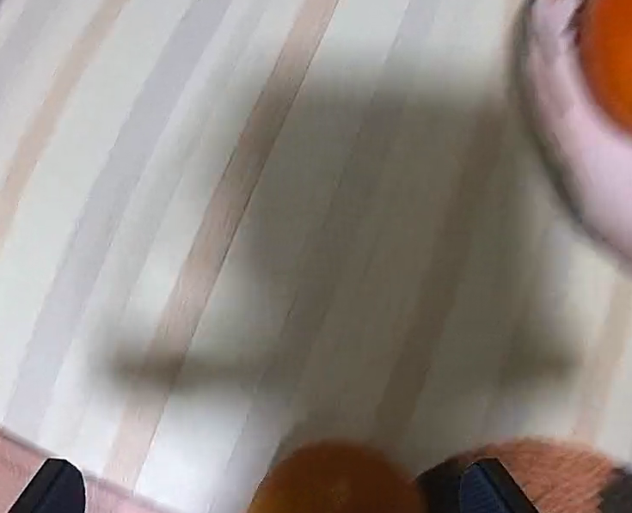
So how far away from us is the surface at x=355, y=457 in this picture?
5.6 in
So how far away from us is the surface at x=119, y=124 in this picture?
7.5 in
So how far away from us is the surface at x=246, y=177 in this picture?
7.5 in
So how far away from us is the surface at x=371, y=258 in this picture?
7.4 in
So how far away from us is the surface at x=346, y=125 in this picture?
7.8 in
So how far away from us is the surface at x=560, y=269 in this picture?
7.7 in
